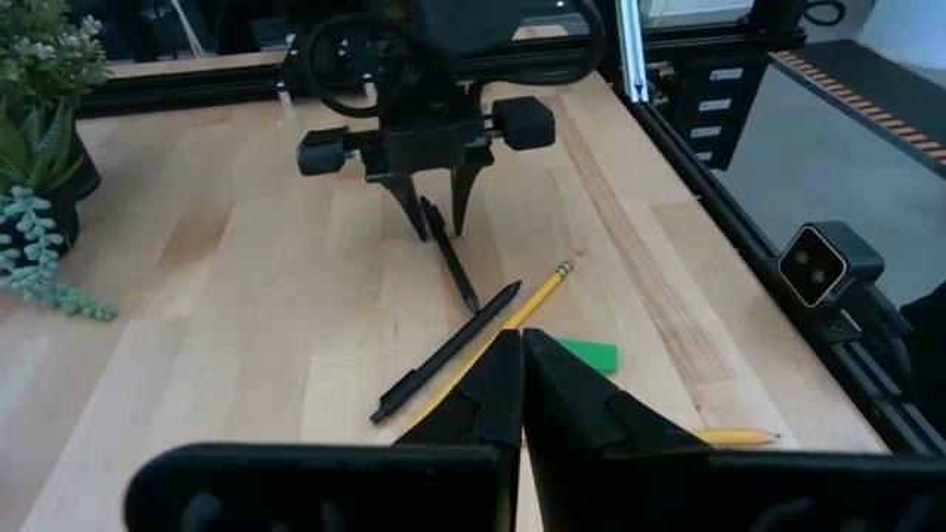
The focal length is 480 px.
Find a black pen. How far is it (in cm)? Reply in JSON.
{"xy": [419, 376], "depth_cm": 30.2}
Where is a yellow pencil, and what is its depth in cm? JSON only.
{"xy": [563, 271], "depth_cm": 36.7}
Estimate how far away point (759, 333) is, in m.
0.323
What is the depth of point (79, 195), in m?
0.464
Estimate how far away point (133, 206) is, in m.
0.463
